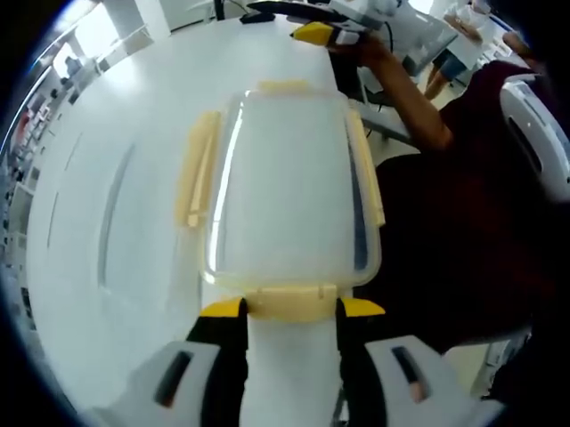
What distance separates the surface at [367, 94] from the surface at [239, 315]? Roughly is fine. About 902 mm
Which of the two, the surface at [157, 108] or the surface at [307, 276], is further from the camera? The surface at [157, 108]
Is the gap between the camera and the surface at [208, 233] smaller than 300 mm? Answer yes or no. Yes
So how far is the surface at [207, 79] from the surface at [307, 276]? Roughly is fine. About 279 mm
